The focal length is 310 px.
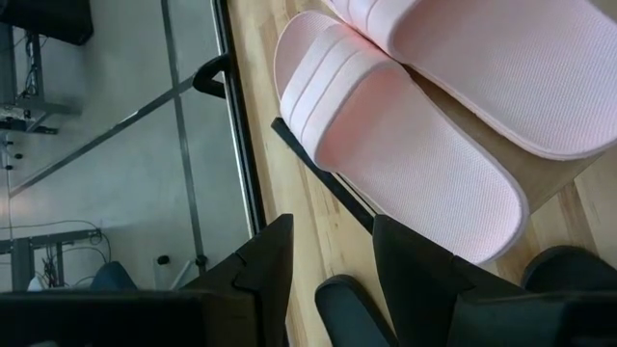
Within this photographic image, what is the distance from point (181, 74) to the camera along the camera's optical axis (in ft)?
6.777

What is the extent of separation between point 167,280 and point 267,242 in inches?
92.49

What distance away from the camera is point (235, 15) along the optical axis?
0.574 metres

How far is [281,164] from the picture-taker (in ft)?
1.682

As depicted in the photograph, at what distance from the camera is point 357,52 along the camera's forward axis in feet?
0.737

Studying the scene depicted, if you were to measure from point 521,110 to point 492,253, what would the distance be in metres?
0.100

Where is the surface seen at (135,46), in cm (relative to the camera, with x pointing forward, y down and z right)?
(239.4, -100.2, -135.6)

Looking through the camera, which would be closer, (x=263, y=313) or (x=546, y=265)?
(x=263, y=313)

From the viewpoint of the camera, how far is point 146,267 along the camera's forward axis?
2254 millimetres

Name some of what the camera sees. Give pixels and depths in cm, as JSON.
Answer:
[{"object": "pink slides", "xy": [405, 164], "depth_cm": 24.8}]

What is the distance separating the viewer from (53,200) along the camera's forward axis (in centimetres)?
319.3

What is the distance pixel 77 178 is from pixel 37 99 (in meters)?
0.759

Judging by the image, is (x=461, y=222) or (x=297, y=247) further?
(x=297, y=247)

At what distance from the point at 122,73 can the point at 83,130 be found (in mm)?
793

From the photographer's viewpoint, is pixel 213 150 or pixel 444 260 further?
pixel 213 150

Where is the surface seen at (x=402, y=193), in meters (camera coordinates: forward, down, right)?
(0.251, 0.014, 0.074)

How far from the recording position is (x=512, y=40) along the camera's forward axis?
0.703ft

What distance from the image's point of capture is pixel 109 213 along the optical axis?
2569 mm
